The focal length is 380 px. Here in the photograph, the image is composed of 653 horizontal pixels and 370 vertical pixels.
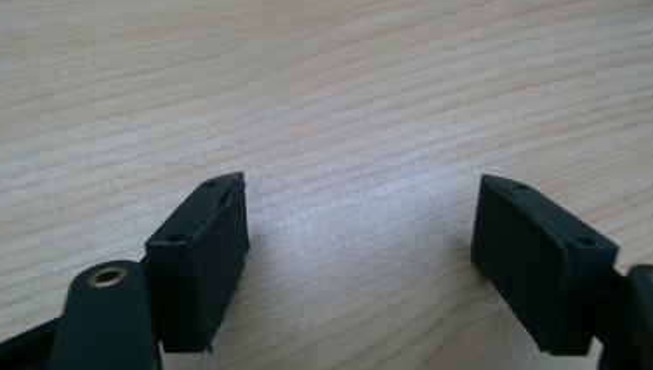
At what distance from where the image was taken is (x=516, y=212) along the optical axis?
0.075m

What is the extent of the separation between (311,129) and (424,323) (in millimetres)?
70

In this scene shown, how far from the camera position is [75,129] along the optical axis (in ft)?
0.418

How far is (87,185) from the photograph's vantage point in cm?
11.7

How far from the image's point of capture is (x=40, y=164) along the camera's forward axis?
0.120 meters

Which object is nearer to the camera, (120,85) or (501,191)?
(501,191)

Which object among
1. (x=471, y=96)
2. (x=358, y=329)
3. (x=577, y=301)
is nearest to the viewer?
(x=577, y=301)

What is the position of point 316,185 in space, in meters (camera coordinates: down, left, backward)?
(0.000, 0.003, -0.118)

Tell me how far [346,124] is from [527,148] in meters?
0.061

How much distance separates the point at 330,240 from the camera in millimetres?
110

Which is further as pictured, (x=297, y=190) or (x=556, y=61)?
(x=556, y=61)

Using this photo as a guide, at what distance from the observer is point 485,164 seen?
123 mm

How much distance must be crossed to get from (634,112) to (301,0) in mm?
135

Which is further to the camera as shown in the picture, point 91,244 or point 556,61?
point 556,61

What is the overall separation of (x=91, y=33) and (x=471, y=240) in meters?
0.163

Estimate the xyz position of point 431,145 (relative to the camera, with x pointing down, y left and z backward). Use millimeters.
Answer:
(-13, -35, -126)

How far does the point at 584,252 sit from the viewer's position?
6.1 centimetres

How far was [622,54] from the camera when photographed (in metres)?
0.147

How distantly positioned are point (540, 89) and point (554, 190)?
4.3 centimetres

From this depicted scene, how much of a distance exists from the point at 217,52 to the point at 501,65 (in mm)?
109

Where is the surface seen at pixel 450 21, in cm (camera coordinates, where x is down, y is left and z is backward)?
(-6.8, -5.2, -15.6)

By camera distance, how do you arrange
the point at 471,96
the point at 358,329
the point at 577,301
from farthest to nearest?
1. the point at 471,96
2. the point at 358,329
3. the point at 577,301

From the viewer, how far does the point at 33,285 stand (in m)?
0.102
